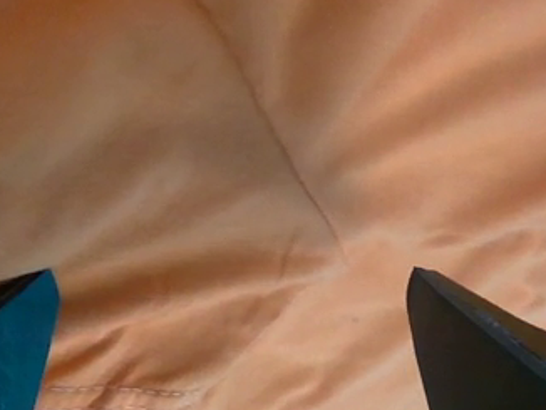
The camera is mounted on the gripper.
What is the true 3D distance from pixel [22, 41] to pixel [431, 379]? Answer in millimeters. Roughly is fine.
Roughly 100 mm.
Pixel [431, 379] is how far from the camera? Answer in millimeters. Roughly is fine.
135 mm, roughly.
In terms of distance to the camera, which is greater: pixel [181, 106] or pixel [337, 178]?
Pixel [337, 178], by depth.
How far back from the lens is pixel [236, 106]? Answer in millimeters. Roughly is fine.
Roughly 133 mm.
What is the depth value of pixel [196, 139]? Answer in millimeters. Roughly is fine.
Estimated at 134 mm.
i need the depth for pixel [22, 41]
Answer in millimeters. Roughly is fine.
I'd estimate 104 mm.
